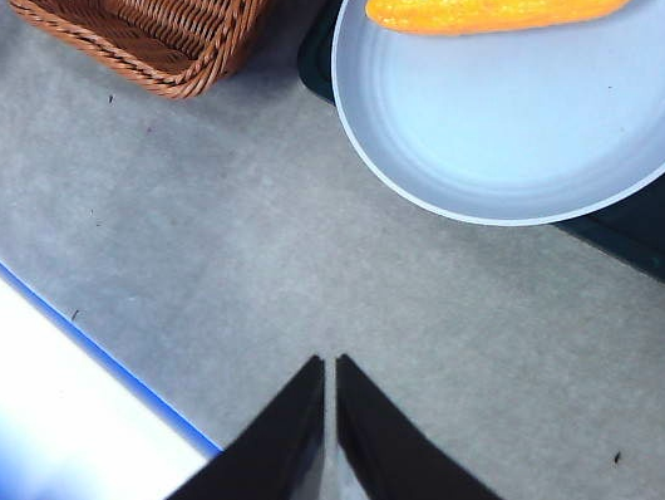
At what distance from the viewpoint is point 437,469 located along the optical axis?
7.7 cm

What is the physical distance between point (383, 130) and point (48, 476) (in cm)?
32.6

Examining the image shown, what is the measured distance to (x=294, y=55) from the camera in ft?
1.21

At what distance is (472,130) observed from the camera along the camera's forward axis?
1.039 ft

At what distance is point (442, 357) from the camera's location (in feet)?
1.03

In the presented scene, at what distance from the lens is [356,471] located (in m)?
0.09

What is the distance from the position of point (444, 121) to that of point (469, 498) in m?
0.28

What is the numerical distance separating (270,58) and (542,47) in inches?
6.68

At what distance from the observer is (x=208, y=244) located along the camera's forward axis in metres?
0.37

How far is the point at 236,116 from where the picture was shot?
37.7 cm

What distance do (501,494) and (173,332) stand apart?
0.22m

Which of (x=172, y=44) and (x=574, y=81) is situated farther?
(x=172, y=44)

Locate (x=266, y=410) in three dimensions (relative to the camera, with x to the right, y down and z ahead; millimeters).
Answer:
(-11, 27, 95)

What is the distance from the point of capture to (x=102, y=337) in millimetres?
393

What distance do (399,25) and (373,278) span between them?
0.14 metres

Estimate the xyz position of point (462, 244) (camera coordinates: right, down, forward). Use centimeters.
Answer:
(7.3, -0.3, 31.7)

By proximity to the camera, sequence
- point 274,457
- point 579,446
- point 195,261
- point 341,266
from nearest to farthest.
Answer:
point 274,457 → point 579,446 → point 341,266 → point 195,261

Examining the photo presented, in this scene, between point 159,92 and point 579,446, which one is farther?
point 159,92

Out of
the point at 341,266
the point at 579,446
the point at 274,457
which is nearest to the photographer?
the point at 274,457

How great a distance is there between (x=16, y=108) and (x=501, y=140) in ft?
1.23

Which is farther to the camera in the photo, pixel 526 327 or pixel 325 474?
pixel 325 474

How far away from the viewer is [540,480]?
289 millimetres

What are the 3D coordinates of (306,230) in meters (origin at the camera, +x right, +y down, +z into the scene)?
(-0.016, -0.012, 0.350)
